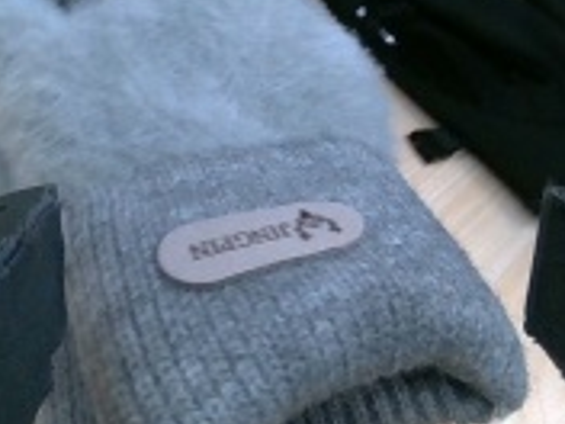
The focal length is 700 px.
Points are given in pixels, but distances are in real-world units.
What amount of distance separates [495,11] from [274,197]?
7.75 inches

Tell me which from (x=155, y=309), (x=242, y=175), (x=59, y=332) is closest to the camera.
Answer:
(x=59, y=332)

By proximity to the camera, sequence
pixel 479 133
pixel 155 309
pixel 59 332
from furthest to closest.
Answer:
pixel 479 133 → pixel 155 309 → pixel 59 332

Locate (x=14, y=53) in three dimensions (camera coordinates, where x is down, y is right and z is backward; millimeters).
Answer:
(-41, -69, -174)

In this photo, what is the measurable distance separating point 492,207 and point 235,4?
122mm

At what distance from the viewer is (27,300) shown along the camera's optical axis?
8.5 centimetres

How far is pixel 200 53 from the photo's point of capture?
0.17 m

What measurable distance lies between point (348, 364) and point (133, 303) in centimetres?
4.1

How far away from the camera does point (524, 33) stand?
11.62 inches

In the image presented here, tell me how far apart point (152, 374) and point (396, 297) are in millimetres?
45

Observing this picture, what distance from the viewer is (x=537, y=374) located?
0.700 feet

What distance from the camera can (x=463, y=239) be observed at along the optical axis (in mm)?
237

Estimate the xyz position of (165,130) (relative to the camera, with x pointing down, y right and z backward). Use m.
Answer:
(-0.019, -0.027, -0.161)

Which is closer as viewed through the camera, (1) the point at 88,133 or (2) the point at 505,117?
(1) the point at 88,133

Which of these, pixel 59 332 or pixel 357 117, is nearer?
pixel 59 332

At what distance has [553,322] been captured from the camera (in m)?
0.10

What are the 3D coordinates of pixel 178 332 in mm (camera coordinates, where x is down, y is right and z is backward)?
(21, -19, -124)

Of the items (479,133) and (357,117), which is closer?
(357,117)

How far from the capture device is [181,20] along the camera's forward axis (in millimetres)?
175

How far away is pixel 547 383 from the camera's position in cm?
21.2

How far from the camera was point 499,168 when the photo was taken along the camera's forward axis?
253mm

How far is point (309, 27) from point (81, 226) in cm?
8.0
